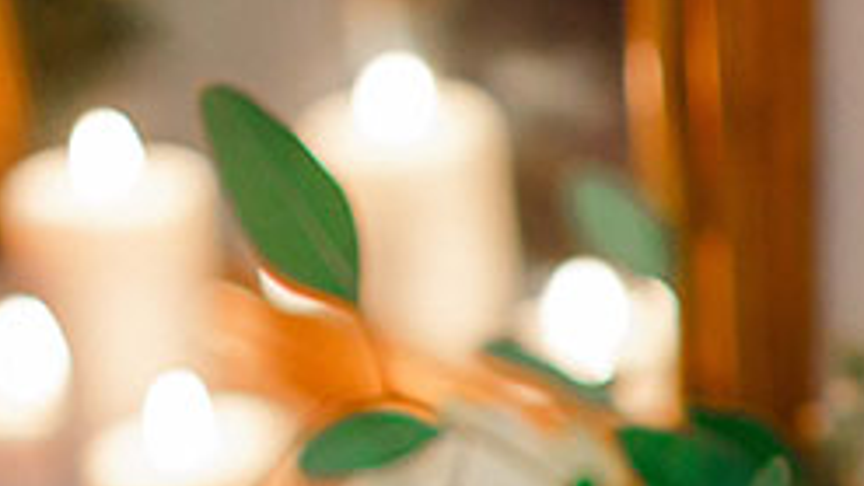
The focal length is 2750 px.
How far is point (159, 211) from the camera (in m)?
0.743
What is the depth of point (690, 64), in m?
0.560
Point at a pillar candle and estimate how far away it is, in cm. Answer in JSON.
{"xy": [113, 256], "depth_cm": 73.5}
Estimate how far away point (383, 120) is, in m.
0.678
